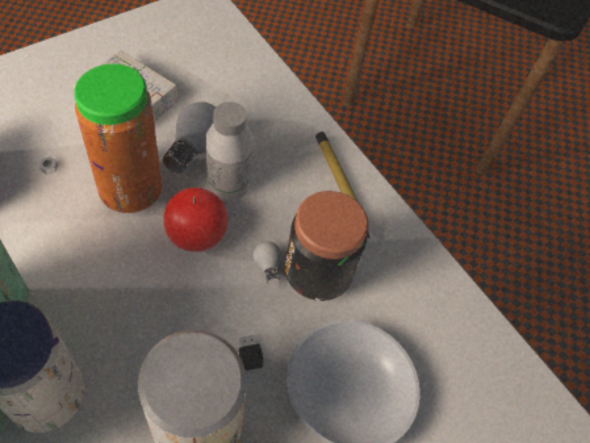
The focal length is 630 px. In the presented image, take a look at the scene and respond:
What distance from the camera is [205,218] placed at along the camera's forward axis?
22.17 inches

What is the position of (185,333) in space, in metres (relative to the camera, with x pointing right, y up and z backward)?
(-0.077, -0.079, -0.445)

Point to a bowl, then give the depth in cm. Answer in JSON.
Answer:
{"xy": [352, 385], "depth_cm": 54.8}

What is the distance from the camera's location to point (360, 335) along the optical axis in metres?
0.562

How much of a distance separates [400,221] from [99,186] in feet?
0.980

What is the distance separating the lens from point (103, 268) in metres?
0.584

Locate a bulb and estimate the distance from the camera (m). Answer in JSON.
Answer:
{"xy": [268, 260], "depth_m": 0.581}

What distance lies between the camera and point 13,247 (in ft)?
1.920

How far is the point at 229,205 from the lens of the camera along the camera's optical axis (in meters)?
0.635

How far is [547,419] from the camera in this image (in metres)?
0.556

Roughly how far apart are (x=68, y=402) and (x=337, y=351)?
227mm

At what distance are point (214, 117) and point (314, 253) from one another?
5.91 inches

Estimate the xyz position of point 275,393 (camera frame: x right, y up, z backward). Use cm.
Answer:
(-1.7, -14.5, -54.1)

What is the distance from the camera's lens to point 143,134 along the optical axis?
0.531m

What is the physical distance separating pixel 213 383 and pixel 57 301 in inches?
8.36

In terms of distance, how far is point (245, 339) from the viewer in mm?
556

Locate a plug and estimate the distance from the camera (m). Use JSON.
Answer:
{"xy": [250, 352], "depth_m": 0.548}

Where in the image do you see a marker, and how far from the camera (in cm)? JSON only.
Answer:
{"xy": [335, 166], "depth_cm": 66.0}
